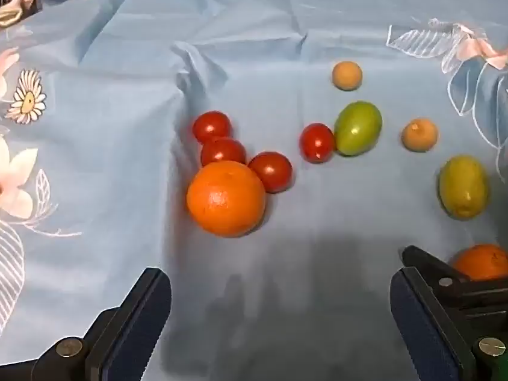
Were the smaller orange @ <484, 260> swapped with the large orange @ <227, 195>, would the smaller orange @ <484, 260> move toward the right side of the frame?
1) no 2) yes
1
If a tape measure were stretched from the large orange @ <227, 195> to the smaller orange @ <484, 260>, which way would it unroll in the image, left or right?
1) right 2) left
1
